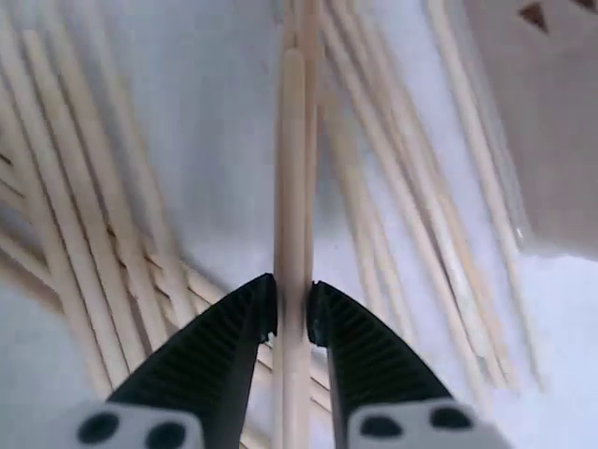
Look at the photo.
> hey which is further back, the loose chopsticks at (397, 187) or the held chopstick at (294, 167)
The loose chopsticks lies farther out.
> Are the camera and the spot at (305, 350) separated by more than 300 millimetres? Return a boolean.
false
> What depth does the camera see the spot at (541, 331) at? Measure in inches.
The depth is 6.9 inches.
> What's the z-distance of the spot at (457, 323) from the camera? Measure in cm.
Close to 16.0 centimetres.
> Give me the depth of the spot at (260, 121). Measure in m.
It's roughly 0.144 metres from the lens.
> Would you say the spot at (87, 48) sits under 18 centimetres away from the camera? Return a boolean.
true
